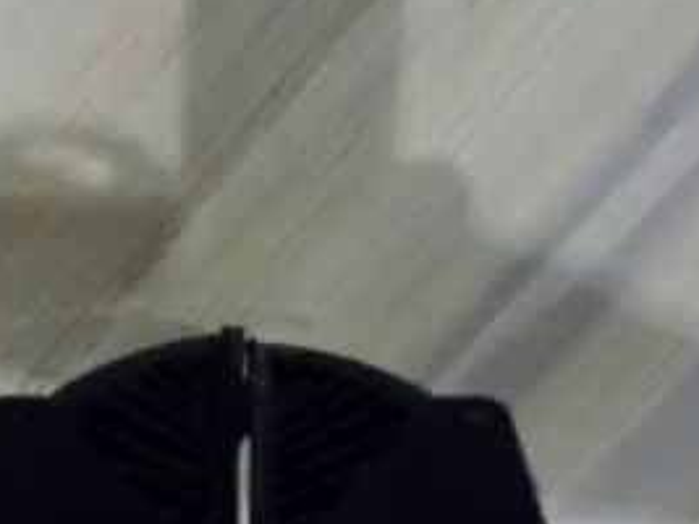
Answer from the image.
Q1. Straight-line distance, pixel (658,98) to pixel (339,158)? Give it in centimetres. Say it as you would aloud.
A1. Nine centimetres.

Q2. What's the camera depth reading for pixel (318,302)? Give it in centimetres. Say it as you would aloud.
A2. Twenty-eight centimetres.

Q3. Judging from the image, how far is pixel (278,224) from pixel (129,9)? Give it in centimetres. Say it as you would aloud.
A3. Seven centimetres.

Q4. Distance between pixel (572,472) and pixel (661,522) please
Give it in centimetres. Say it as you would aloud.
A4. Three centimetres.

